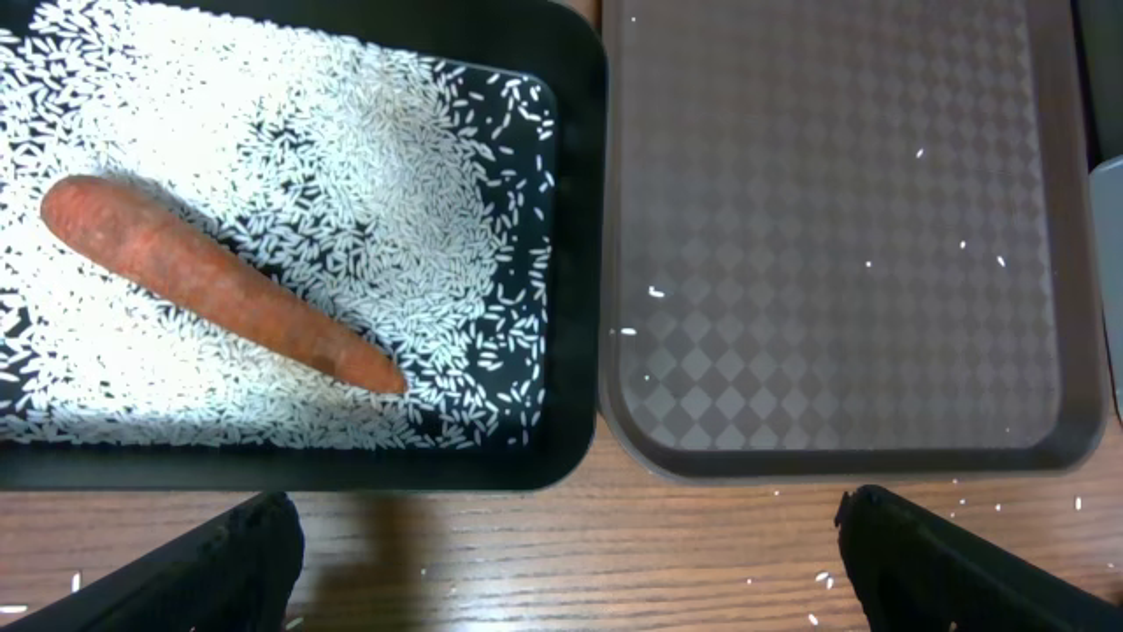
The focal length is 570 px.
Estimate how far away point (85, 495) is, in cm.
19.5
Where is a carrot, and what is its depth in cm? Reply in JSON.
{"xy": [114, 225], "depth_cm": 18.1}
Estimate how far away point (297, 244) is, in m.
0.221
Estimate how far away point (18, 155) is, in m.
0.200
